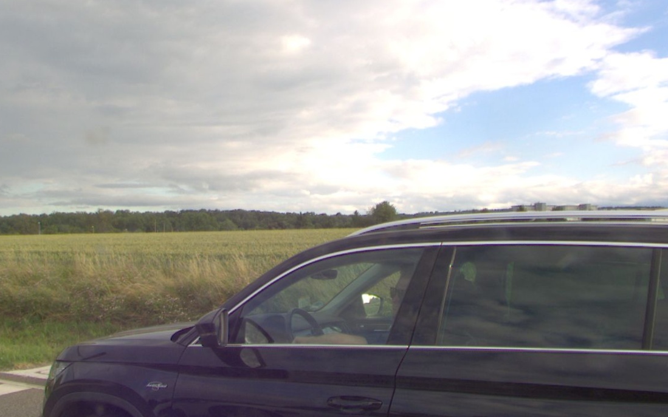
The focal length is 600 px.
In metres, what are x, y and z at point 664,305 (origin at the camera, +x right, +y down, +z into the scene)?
(1.24, 0.37, 2.49)

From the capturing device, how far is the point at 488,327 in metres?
2.39

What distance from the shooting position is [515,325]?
2.23 meters

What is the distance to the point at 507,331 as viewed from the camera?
238 cm

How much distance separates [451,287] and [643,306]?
905 mm

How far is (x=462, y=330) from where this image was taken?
242 centimetres

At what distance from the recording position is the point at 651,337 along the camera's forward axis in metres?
2.15

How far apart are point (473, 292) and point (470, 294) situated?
1.2 inches

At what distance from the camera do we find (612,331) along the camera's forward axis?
2226 millimetres

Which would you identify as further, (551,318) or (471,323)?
(471,323)

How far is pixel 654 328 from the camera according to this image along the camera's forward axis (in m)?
2.23

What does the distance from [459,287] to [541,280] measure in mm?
299

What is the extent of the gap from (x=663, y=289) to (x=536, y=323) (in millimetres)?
398

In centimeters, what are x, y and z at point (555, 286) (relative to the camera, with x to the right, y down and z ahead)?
(80, 29, 234)

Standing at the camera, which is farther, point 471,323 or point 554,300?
point 471,323

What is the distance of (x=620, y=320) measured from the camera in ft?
7.44

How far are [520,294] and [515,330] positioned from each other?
5.3 inches

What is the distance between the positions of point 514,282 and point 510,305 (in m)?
0.16

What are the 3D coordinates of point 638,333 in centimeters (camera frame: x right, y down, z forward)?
(100, 41, 215)

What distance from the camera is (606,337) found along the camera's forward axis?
7.29 ft
